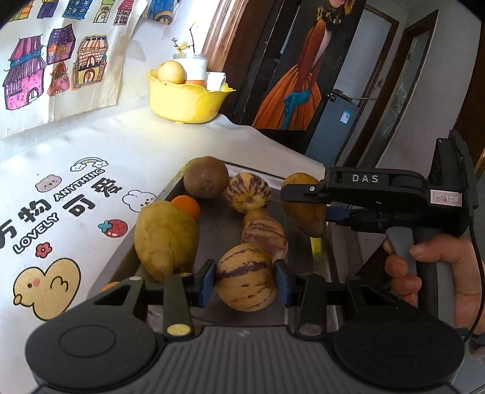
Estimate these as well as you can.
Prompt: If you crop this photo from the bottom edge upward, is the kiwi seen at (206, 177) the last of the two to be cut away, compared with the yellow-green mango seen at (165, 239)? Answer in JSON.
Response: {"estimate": "yes"}

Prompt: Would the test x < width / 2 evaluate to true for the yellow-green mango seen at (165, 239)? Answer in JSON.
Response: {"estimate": "yes"}

